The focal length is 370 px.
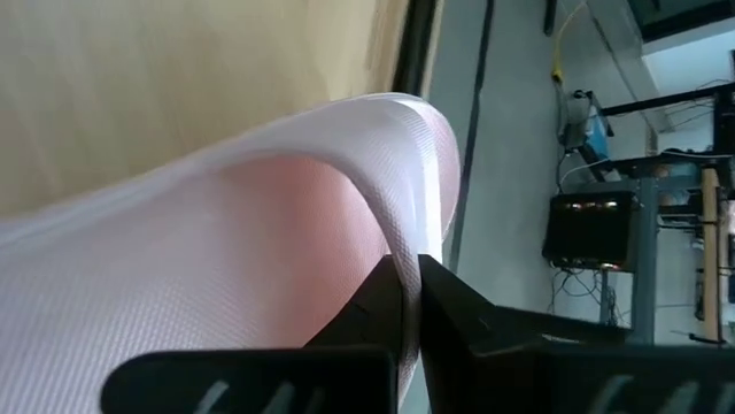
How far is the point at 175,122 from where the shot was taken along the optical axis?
6.03 inches

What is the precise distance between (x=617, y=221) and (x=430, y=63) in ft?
8.144

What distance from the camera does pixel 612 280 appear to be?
277.0 centimetres

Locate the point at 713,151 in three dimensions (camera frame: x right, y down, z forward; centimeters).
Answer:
(218.0, -36.2, 237.4)

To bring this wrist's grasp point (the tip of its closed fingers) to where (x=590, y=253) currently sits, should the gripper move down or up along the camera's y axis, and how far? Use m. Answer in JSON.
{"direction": "down", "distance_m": 0.271}

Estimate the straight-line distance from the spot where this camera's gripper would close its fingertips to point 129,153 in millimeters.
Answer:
117

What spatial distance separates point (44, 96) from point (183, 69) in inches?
1.92

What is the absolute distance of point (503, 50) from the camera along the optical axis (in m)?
2.256

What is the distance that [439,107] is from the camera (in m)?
1.800

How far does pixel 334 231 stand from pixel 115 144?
0.089 metres

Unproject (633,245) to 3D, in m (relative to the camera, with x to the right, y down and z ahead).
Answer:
(1.567, 0.231, 2.243)

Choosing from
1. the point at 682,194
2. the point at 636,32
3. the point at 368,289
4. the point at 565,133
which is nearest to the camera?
the point at 368,289

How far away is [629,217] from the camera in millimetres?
2287

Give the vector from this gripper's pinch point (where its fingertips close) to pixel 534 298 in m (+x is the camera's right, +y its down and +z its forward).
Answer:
(1.024, 0.573, 2.304)

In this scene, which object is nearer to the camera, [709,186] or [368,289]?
[368,289]

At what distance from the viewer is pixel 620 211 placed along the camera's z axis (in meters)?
2.339

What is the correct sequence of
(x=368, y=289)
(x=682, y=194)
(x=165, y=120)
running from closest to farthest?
(x=368, y=289) < (x=165, y=120) < (x=682, y=194)

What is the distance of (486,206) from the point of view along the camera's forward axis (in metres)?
2.059

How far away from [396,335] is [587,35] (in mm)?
4043

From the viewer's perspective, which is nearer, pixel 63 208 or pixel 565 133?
pixel 63 208

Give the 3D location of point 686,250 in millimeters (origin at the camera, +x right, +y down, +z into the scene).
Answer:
(2230, 307, 2643)

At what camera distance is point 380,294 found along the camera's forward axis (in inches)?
3.06

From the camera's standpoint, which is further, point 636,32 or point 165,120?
point 636,32

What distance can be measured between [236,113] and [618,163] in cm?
339.1

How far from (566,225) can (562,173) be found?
1.617 ft

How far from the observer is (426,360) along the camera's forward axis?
0.274 feet

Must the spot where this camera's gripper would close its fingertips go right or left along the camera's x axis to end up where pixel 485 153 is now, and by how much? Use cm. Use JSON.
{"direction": "right", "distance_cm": 59.8}
